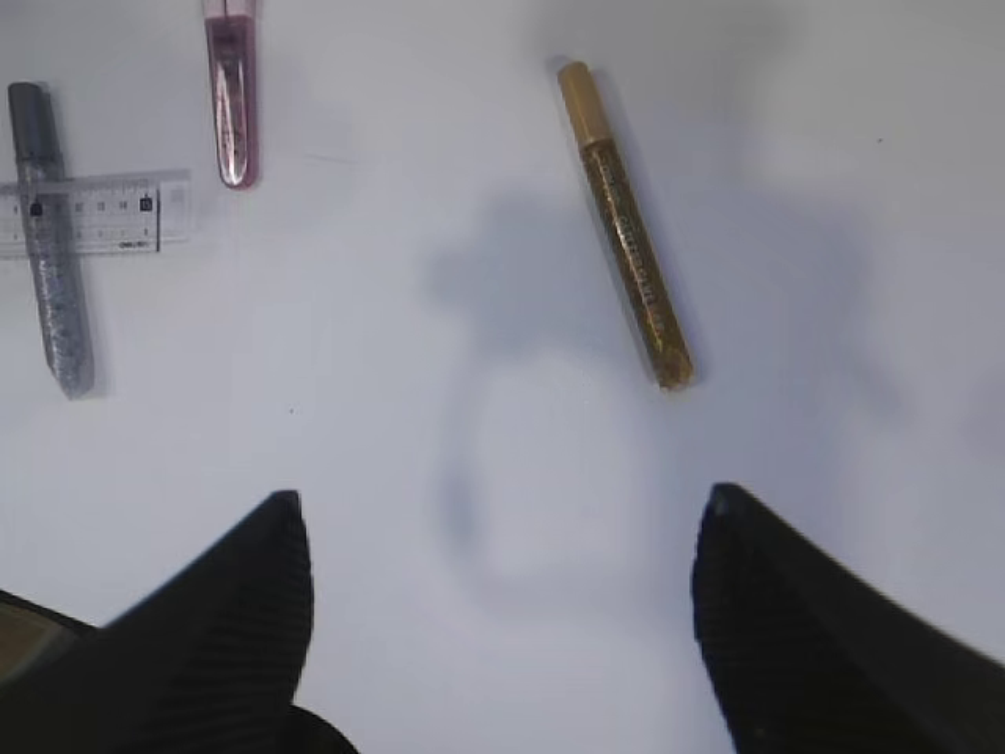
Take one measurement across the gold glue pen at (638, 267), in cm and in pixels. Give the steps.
Real size ≈ 12.9 cm
Opposite edges: (569, 65), (680, 388)
Size in pixels = sqrt((680 - 569)^2 + (388 - 65)^2) = 342 px
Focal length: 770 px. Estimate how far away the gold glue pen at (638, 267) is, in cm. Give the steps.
Depth = focal length * real size / size in pixels = 770 * 12.9 / 342 = 29.0 cm
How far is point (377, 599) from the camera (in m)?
0.304
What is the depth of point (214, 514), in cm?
31.1
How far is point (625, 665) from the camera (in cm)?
29.4
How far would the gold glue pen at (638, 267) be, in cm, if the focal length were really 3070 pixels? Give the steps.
Depth = focal length * real size / size in pixels = 3070 * 12.9 / 342 = 115.8 cm
